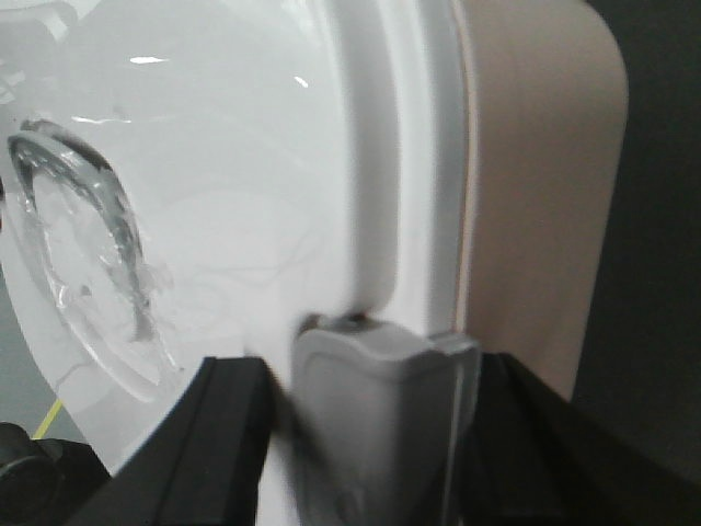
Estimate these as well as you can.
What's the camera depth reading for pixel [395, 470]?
8.7 cm
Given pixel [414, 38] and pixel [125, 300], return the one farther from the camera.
pixel [125, 300]
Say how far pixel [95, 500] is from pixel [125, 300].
10.1 cm
